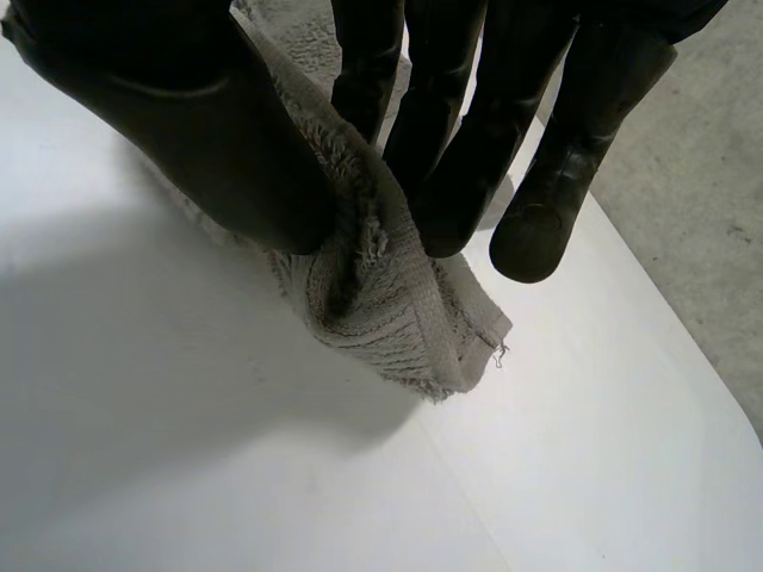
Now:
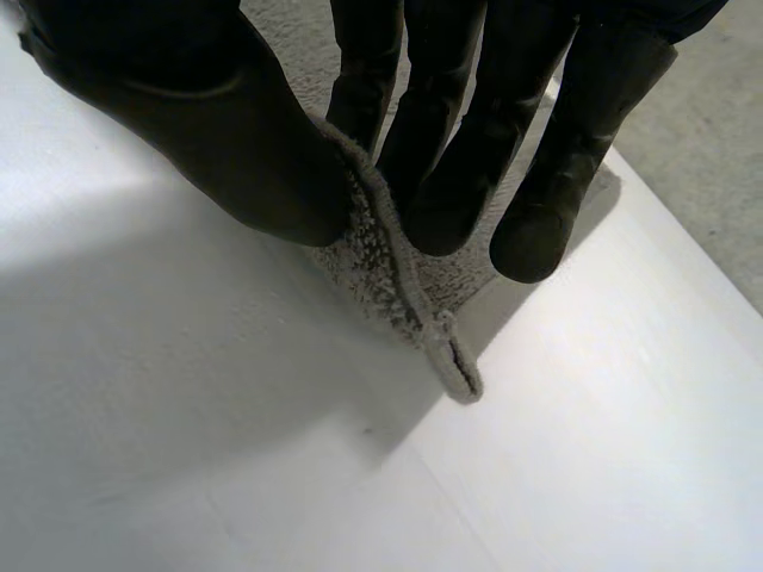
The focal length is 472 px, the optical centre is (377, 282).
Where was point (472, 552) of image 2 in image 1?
[422, 442]
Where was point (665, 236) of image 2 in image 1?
[613, 256]
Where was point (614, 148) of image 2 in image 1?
hidden
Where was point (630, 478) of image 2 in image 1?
[549, 424]
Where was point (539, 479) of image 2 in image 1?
[477, 408]
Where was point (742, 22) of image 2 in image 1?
[689, 79]
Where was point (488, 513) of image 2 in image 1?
[436, 421]
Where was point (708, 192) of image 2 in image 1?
[654, 222]
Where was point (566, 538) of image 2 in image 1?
[493, 451]
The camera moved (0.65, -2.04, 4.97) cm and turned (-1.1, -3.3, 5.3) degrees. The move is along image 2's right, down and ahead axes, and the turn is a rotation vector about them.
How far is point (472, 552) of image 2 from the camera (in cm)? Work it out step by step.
Match in image 1: (422, 442)
Lens distortion: small
Corrected for the turn = (422, 442) rotated by (1.1, 3.3, -5.3) degrees = (463, 427)
Parallax in y = 427 - 552 = -125 px
Pixels from centre = 427 - 282 = 145 px
Depth = (focal length × move down - pixels from centre × move ahead) / parallax = (472 × (-2.04) - 145 × 4.97) / (-125) = (-962.88 - 720.65) / (-125) = -1683.53 / (-125) = 13.5 cm
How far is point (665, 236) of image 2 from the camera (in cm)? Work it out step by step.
Match in image 1: (613, 256)
Lens distortion: small
Corrected for the turn = (613, 256) rotated by (1.1, 3.3, -5.3) degrees = (644, 222)
Parallax in x = 644 - 665 = -21 px
Pixels from centre = 644 - 377 = 267 px
Depth = (focal length × move right - pixels from centre × move ahead) / parallax = (472 × 0.65 - 267 × 4.97) / (-21) = (306.8 - 1326.99) / (-21) = -1020.19 / (-21) = 48.6 cm
